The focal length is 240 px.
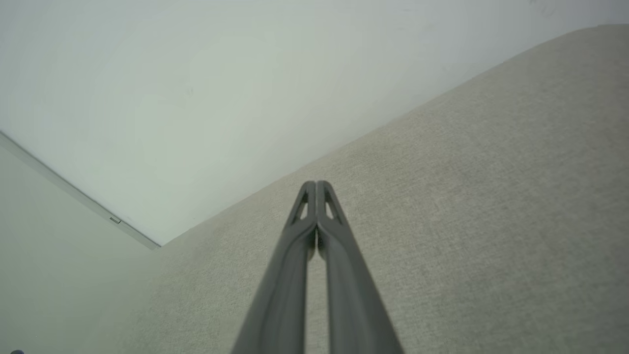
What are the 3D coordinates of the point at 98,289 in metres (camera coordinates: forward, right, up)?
(0.782, -0.732, -0.386)

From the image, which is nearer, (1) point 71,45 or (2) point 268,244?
(2) point 268,244

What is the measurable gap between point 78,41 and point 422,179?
82.4 cm

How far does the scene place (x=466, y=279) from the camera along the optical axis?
167 millimetres

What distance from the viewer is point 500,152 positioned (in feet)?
0.741

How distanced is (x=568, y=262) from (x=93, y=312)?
113.5 centimetres

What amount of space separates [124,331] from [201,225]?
255 millimetres

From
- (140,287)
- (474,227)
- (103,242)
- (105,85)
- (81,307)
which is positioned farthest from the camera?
(103,242)

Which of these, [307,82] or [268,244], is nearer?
[268,244]

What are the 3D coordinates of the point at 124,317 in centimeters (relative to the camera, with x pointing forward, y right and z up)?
(43.7, -35.8, -26.9)

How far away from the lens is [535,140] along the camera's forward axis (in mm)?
214

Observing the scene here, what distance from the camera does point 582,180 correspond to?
0.167m

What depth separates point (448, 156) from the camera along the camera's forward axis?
26.1 cm

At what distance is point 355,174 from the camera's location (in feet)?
1.117

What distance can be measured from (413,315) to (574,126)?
0.215m

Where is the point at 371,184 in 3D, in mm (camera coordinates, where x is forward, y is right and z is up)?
(302, 72, -11)

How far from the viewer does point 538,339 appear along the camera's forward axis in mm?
126

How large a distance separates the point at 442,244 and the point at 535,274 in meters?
0.060

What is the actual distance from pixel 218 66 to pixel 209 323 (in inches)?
20.73

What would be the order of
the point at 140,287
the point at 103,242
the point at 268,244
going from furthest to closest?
1. the point at 103,242
2. the point at 140,287
3. the point at 268,244

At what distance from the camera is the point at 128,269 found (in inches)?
34.72

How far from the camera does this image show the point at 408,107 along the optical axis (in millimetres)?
578
